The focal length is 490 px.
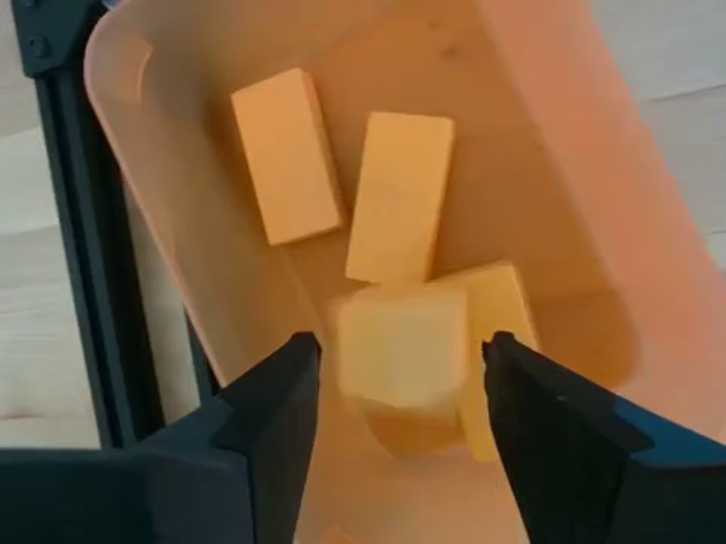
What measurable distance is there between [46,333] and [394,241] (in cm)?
18.4

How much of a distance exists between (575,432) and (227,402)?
0.163ft

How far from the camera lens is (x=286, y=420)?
8.0cm

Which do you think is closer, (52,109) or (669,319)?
(669,319)

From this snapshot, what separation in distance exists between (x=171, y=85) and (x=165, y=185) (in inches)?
1.59

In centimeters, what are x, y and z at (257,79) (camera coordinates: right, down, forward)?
(-4.3, -7.8, 19.9)

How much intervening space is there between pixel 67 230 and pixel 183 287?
0.106 m

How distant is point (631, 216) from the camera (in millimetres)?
176

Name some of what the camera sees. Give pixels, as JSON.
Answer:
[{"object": "blurred orange block", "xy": [398, 351]}]

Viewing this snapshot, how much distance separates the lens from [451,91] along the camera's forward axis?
0.615 ft

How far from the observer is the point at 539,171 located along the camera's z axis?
182 millimetres

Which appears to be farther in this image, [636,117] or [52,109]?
[52,109]

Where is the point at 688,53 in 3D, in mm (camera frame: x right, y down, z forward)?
(111, -75, 169)

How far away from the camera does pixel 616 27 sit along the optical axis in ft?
0.569

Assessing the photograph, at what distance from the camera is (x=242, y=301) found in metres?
0.173

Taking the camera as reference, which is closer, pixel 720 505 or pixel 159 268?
pixel 720 505

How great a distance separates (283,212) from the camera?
18.9 centimetres

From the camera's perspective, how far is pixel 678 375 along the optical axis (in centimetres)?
17.5
